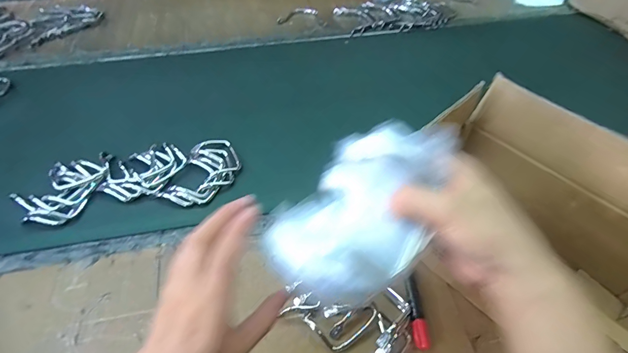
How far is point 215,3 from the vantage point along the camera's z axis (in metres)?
1.02

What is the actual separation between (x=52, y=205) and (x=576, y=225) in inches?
31.47

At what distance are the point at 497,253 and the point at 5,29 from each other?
3.869ft

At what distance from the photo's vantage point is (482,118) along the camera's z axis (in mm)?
521

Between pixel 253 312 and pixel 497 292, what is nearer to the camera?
pixel 497 292

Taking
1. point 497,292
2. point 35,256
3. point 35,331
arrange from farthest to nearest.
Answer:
point 35,256
point 35,331
point 497,292

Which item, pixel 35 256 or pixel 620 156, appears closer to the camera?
pixel 620 156

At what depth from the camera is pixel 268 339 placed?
1.618 feet

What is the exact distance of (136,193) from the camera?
634 mm

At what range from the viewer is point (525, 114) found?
18.99 inches

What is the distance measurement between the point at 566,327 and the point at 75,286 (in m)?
0.59

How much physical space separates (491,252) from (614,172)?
0.32m

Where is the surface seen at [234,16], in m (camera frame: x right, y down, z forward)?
(-0.223, -0.448, 1.043)

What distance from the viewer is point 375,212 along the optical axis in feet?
0.94

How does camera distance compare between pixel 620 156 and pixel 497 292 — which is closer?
pixel 497 292

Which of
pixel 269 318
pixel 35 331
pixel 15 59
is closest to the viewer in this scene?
pixel 269 318

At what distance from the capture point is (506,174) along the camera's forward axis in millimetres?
533

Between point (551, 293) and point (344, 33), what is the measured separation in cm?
85.4

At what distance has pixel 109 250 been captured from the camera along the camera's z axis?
57.2 centimetres

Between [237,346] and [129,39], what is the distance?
88.6cm

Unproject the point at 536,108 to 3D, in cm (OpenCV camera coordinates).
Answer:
(28.3, -8.7, 47.2)

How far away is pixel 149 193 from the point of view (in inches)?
24.87

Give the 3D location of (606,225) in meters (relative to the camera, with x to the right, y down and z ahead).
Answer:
(0.379, 0.064, 0.480)
